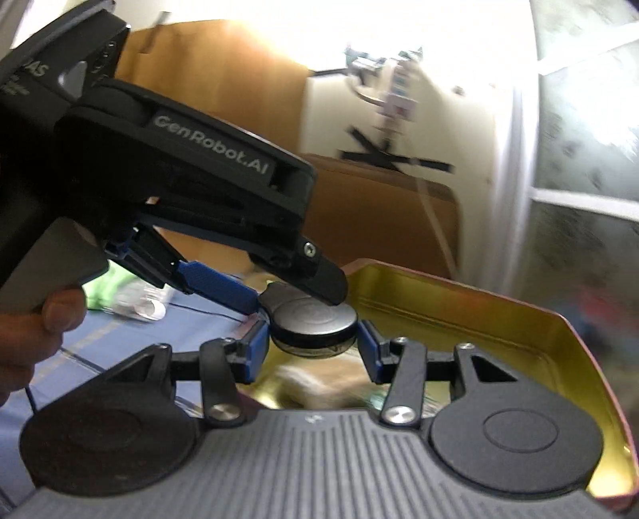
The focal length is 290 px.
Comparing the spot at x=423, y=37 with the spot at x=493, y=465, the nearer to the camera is the spot at x=493, y=465.
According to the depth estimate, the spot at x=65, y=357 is 8.1 inches from the camera.
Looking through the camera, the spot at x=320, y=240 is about 21.2 inches away.
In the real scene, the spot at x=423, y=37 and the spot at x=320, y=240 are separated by 19.7 inches, point to point.
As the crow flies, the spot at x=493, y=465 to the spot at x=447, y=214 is 21.2 inches.
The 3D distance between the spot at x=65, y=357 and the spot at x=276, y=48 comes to 24.5 inches.
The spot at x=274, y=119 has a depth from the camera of 21.1 inches.
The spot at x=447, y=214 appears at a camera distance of 20.2 inches.
